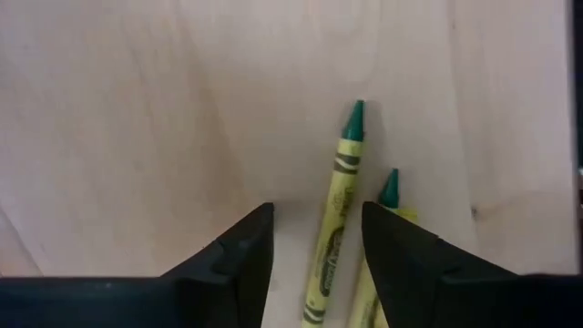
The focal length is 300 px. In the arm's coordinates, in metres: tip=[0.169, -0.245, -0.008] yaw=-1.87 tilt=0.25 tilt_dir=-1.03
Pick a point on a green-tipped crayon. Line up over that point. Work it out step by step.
Green-tipped crayon: at (339, 197)
Where the gripper would land: (320, 217)
Offset right in the picture: about 0.007 m
Offset up in the picture: about 0.008 m
Picture right, in the arm's axes = (cos(yaw), sin(yaw)) = (cos(-1.87), sin(-1.87)) = (-0.295, -0.956)
Picture up, in the arm's axes = (-sin(yaw), cos(yaw)) = (0.956, -0.295)
Move = offset right * picture right + offset up * picture up = 0.007 * (-0.295, -0.956) + 0.008 * (0.956, -0.295) = (0.006, -0.009) m
Goal = tip + move = (0.169, -0.245) + (0.006, -0.009) = (0.175, -0.254) m
Distance to move = sqrt(0.006^2 + (-0.009)^2) = 0.011 m
Lined up already (within 0.02 m)? 0.011 < 0.02, so yes
